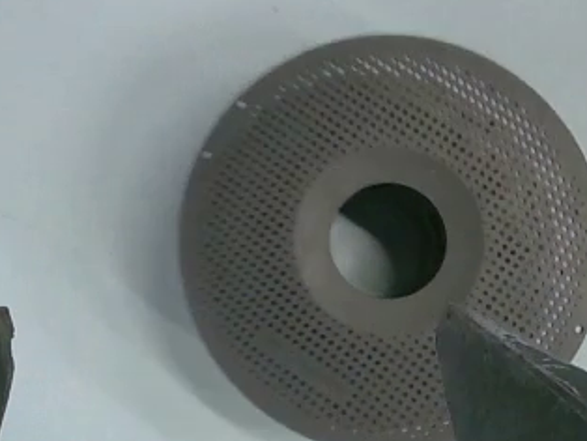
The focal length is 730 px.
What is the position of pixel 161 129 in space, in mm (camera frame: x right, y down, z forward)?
(-76, -53, 413)

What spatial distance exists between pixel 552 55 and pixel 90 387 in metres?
0.32

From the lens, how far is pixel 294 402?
0.34 metres

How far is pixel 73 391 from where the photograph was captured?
39.6 cm

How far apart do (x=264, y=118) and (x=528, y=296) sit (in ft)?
0.48

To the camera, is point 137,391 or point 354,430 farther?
point 137,391

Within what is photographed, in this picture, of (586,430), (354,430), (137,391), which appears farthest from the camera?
(137,391)

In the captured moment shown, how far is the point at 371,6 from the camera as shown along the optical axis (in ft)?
1.39

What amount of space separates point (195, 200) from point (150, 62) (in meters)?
0.12

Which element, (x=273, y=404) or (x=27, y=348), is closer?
(x=273, y=404)

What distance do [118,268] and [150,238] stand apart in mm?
25

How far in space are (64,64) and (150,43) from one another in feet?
0.17

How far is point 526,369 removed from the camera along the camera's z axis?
0.361 feet

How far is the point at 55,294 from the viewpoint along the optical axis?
40.1 centimetres

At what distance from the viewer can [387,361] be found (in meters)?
0.34

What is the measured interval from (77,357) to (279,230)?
145 mm

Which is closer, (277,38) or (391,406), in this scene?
(391,406)

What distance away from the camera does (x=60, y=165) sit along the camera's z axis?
410 mm

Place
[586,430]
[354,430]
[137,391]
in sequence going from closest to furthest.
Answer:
[586,430], [354,430], [137,391]

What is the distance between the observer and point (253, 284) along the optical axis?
0.34 m

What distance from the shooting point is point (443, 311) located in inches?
13.46

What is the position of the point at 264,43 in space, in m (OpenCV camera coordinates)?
(-0.017, -0.102, 0.419)

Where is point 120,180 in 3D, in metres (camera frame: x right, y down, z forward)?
(-0.099, -0.024, 0.410)
